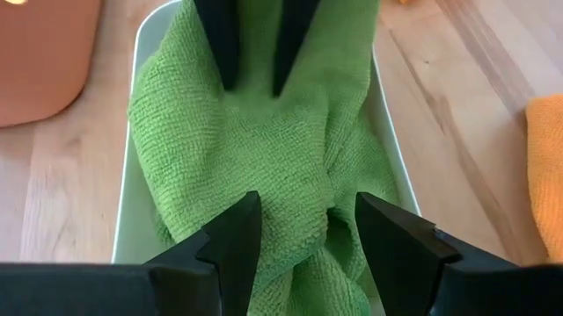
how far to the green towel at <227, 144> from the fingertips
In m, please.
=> 0.047m
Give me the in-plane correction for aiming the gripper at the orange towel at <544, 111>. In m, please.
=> 0.147m right; 0.026m up
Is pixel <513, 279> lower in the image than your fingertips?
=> yes
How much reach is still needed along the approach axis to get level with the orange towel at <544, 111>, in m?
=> 0.074m
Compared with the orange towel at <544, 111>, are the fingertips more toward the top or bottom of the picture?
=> bottom
